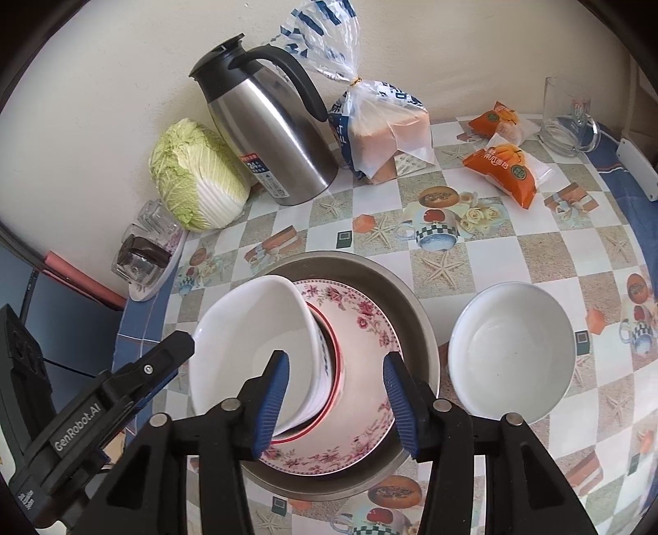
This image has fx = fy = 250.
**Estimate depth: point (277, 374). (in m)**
roughly 0.100 m

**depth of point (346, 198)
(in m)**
roughly 0.345 m

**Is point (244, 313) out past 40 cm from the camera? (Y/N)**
N

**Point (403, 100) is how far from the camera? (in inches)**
roughly 9.8 in

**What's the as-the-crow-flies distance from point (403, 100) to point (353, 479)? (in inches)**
roughly 16.0 in

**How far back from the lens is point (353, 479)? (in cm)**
roughly 15.2 cm

